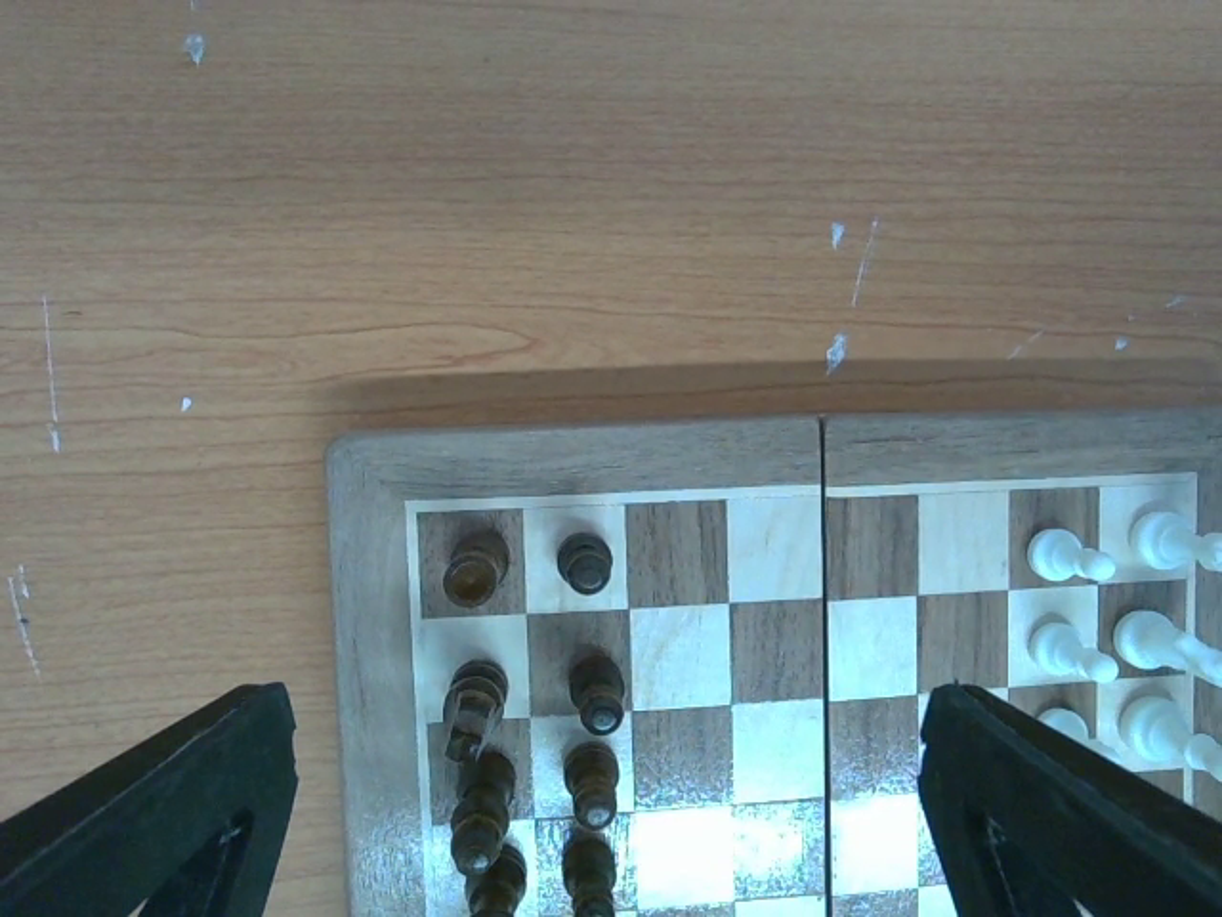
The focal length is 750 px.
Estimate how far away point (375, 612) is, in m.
0.21
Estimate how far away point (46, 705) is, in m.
0.23
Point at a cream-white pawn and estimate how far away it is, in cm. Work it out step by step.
Pixel: (1058, 558)
Edge pixels: (1028, 555), (1108, 555)
Size in the image = 1108 - 1028 = 80 px
True size ≈ 2.3 cm
Depth = focal length · true size / size in the image = 750 · 2.3 / 80 = 21.6 cm
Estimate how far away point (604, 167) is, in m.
0.23
